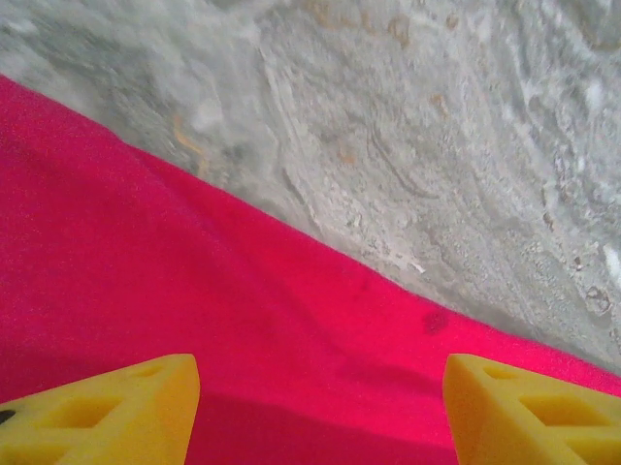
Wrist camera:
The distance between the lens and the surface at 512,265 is 0.213 meters.
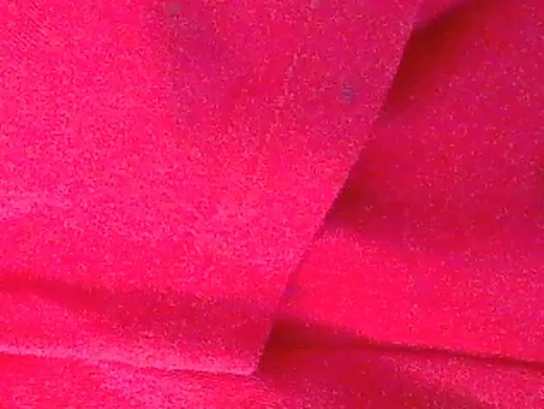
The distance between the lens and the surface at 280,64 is 0.120 meters.
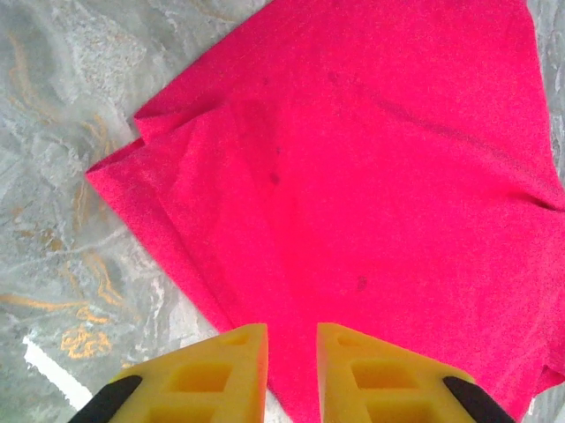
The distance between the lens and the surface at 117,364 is 0.188 meters.
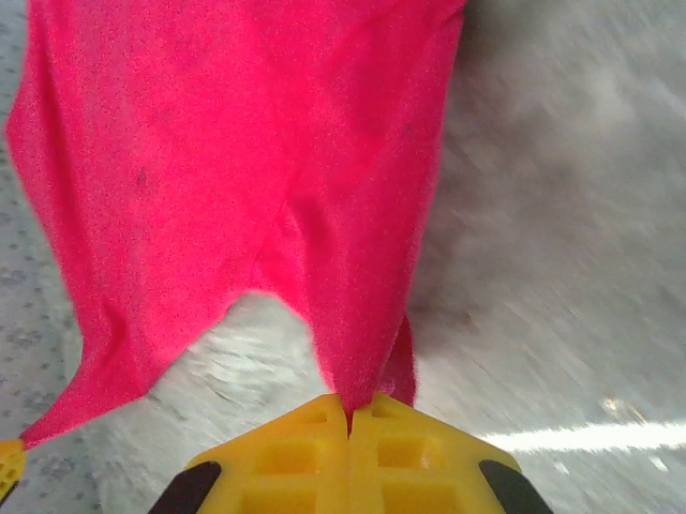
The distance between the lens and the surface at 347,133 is 0.191 meters.
